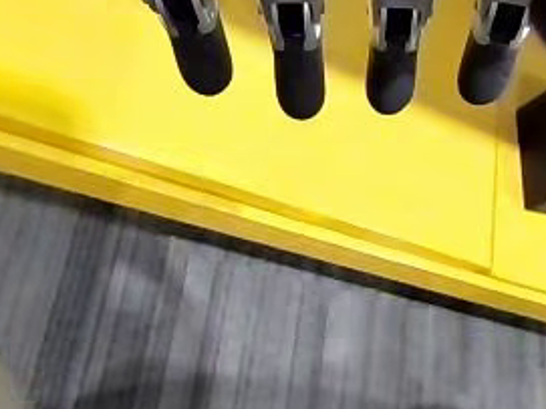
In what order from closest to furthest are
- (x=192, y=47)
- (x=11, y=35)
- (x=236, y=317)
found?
(x=192, y=47)
(x=11, y=35)
(x=236, y=317)

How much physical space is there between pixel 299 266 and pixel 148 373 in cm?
17.1

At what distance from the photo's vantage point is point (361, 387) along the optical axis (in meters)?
0.624

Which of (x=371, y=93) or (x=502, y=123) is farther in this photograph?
(x=502, y=123)

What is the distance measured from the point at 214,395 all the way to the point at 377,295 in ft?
0.637

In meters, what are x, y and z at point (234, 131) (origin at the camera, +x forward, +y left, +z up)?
(0.447, 0.025, 0.051)

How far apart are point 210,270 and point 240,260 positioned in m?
0.031

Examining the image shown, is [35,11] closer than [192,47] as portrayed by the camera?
No

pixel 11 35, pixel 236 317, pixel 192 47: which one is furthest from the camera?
pixel 236 317

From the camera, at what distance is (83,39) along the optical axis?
0.434 metres

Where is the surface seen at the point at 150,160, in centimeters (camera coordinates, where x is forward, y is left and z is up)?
(43.6, 7.9, 3.0)

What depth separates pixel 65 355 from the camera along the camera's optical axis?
0.566 metres

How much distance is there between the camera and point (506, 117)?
0.528 meters

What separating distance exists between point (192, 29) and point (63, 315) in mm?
459

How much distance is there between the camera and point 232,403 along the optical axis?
0.589m

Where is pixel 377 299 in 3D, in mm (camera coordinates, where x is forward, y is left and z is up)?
(658, -114, -104)

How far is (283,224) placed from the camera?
0.457 m

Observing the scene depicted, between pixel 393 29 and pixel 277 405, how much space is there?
19.67 inches

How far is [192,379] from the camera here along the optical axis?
0.586 meters

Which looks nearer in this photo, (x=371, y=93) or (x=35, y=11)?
(x=371, y=93)

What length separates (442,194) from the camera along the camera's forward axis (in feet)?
1.589

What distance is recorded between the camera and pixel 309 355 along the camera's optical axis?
2.035 feet

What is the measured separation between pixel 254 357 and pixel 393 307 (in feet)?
0.524
